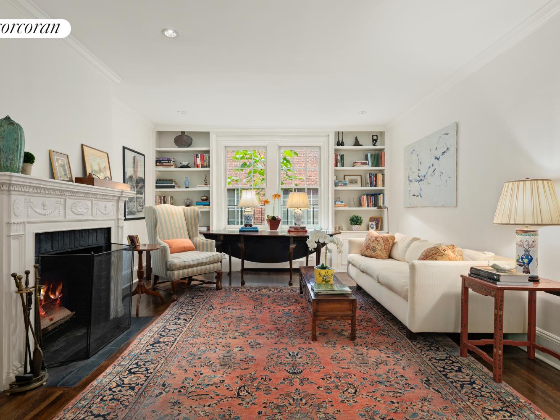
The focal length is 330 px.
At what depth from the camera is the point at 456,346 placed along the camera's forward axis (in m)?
2.52

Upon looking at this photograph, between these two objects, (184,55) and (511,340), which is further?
(184,55)

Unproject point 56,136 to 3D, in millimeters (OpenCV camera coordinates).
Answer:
(-1745, -573, 2592)

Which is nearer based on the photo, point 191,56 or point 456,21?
point 456,21

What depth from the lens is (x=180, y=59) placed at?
308 centimetres

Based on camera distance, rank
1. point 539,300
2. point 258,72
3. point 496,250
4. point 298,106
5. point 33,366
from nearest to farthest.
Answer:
1. point 33,366
2. point 539,300
3. point 496,250
4. point 258,72
5. point 298,106

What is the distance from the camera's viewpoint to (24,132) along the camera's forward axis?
7.15 ft

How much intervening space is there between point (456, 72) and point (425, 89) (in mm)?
514

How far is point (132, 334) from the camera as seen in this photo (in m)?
2.76

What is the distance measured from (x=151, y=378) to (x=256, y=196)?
376cm

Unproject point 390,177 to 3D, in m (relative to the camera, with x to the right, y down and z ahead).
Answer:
(1.83, -0.54, 5.50)

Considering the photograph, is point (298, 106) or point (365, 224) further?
point (365, 224)

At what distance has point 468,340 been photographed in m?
2.39

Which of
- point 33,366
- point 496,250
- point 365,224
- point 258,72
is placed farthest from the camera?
point 365,224

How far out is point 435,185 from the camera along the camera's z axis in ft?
12.7

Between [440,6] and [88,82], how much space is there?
296 centimetres

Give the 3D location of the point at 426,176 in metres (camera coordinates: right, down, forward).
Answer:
(1.82, -0.42, 4.14)

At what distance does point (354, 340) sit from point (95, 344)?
1936mm

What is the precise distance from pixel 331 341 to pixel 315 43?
2441 mm

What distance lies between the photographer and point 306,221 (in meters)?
5.82

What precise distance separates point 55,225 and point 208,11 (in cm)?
183

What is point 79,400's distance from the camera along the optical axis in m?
1.78

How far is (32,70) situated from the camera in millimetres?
2330
